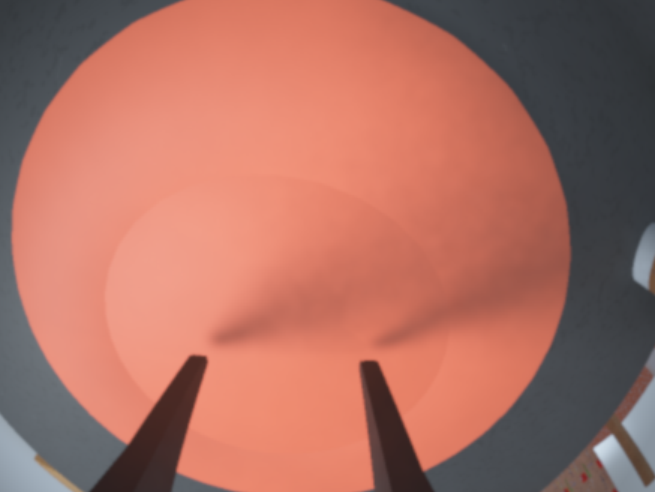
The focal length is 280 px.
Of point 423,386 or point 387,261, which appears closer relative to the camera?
point 387,261

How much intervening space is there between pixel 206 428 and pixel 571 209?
0.212 m

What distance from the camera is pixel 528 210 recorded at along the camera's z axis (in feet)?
0.257

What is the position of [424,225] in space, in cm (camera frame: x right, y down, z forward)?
(3.1, -0.7, 8.6)

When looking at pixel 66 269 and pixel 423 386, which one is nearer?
pixel 66 269

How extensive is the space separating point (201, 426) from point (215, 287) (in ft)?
0.310

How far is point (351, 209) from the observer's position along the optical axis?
0.278ft

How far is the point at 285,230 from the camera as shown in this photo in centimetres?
8.6

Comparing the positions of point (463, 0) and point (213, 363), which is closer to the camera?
point (463, 0)

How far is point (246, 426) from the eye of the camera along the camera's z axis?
0.121 m

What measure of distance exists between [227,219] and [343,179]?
0.038 m

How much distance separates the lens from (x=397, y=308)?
98 mm

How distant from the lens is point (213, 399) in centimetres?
11.3

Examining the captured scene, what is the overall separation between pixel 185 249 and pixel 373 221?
0.062 metres

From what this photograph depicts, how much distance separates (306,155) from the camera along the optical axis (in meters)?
0.076

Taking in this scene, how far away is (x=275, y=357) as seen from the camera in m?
0.104

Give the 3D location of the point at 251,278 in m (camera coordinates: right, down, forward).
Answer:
(-0.025, 0.011, 0.091)
